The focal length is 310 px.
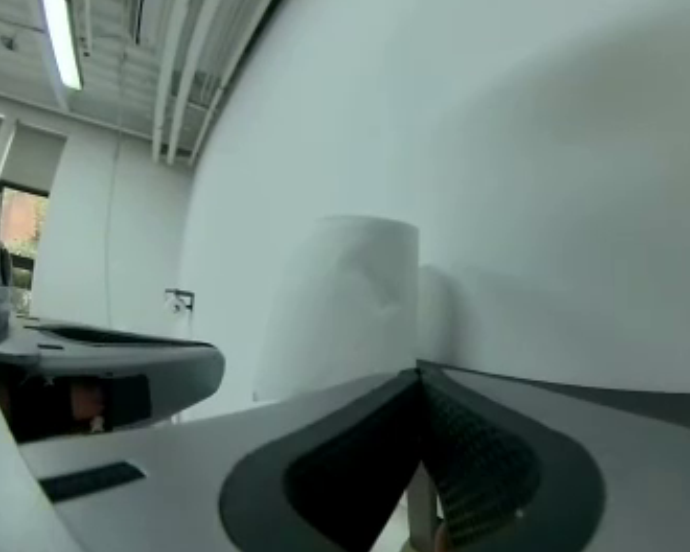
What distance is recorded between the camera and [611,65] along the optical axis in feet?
0.41

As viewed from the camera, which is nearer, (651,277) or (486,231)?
(651,277)

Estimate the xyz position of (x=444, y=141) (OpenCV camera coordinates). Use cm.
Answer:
(8.8, -12.3, 26.0)

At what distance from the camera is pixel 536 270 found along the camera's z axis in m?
0.18

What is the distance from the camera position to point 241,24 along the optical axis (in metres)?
1.56

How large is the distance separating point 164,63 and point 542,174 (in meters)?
2.67

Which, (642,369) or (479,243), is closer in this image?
(642,369)

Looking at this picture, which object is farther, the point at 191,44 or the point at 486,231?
the point at 191,44

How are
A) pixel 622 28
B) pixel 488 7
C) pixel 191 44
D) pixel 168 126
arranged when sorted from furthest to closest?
pixel 168 126 > pixel 191 44 > pixel 488 7 > pixel 622 28

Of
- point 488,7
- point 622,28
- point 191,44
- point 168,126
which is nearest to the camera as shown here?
point 622,28

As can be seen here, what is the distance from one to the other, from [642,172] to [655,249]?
0.04m

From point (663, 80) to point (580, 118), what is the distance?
0.06 metres

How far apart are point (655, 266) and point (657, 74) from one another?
11.7 centimetres

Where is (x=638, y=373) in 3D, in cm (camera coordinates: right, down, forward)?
(14.2, 5.8, 11.8)

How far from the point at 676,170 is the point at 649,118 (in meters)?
0.04

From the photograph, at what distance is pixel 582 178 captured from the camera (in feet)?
0.49

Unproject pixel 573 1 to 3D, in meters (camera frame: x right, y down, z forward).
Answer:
(0.167, -0.207, 0.141)

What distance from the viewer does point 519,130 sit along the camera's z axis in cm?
19.0

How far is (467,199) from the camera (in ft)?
0.76

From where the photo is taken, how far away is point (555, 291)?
16.3 centimetres

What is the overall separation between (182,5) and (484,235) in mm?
2140

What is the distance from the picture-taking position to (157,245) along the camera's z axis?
11.401 feet

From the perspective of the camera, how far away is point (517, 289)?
187 mm
